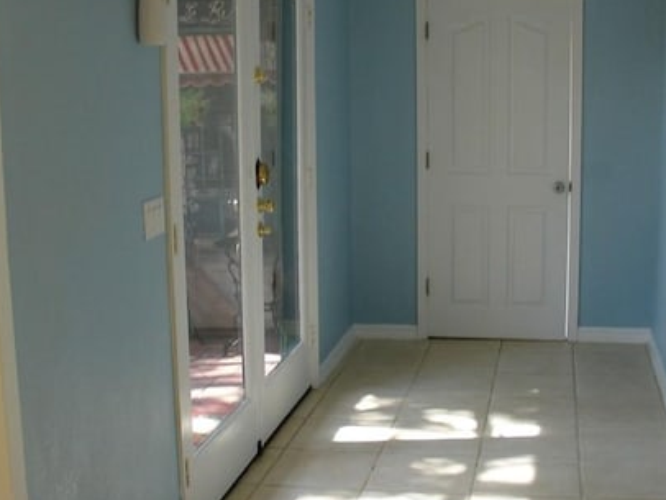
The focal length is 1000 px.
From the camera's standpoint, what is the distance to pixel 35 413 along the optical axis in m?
2.30

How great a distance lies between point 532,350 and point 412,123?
144 centimetres

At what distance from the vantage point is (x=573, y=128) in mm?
5468

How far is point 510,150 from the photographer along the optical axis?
557 centimetres

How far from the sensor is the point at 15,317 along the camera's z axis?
2192 mm

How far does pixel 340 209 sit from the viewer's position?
5.53m

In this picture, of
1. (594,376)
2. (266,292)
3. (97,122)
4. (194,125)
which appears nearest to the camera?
(97,122)

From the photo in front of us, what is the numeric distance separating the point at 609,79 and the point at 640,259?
1.02 metres

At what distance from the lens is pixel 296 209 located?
4675 mm

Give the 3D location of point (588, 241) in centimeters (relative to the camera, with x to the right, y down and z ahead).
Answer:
(144, -5, 557)

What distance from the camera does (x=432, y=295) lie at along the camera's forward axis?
230 inches

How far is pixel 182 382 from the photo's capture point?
3.18m

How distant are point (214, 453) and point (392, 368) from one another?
6.21 feet

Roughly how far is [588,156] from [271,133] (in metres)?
2.08

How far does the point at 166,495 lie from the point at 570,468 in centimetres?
162

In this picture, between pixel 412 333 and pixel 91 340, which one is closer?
pixel 91 340

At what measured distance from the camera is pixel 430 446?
415 cm

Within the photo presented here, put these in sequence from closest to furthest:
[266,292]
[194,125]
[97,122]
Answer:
[97,122] → [194,125] → [266,292]

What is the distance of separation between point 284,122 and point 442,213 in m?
1.56

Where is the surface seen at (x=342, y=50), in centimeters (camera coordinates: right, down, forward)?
(5, -110, 546)

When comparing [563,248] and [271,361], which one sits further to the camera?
[563,248]

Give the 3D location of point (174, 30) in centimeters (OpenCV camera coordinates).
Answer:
(-49, -68, 311)

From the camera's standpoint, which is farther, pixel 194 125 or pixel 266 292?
pixel 266 292
